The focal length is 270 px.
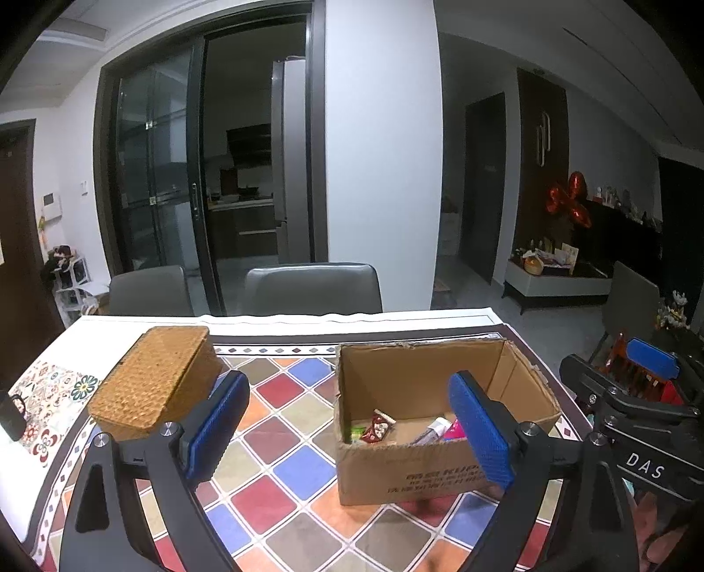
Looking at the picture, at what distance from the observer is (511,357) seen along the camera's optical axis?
300 mm

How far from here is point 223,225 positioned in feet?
10.09

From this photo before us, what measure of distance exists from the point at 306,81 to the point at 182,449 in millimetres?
1484

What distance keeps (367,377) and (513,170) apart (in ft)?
8.36

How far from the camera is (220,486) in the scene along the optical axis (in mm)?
264

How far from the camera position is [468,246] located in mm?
3141

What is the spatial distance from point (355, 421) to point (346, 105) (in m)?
1.28

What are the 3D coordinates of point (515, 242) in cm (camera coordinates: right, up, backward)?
(154.6, 52.4, -212.5)

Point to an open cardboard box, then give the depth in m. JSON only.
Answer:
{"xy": [409, 467], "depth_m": 0.203}

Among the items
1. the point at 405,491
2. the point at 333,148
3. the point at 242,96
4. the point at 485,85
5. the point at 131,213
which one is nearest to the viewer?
the point at 405,491

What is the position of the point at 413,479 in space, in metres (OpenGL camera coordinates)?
(0.063, -0.177, -0.217)

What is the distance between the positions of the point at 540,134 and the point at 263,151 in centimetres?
310.8

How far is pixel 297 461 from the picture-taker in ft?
1.03

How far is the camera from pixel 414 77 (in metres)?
0.97

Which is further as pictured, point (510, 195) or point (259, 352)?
point (510, 195)

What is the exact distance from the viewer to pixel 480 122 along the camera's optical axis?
2.35 meters

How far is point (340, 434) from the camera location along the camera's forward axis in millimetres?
200

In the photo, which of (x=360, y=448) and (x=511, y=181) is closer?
(x=360, y=448)

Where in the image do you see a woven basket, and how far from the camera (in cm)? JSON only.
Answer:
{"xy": [154, 387], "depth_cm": 30.2}
